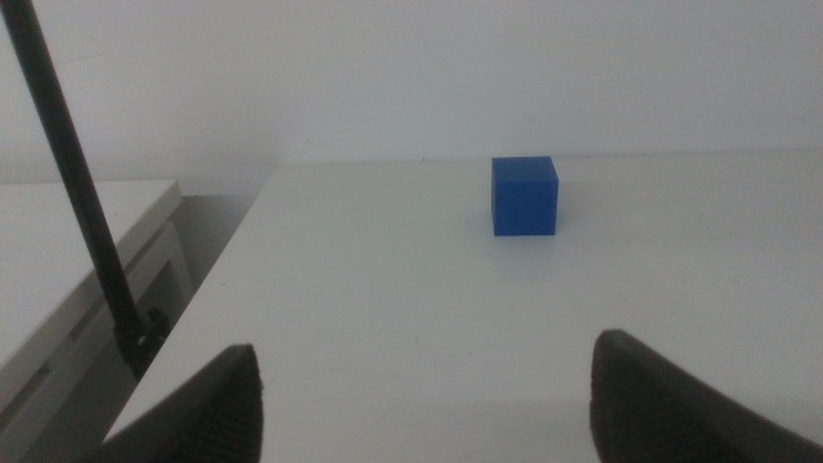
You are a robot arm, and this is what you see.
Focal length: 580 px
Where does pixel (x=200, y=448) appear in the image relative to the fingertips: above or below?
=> Below
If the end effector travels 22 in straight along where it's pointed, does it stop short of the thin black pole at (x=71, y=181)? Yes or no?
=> No
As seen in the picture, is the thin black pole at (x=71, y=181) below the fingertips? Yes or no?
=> No
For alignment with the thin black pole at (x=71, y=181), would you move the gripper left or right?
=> Left
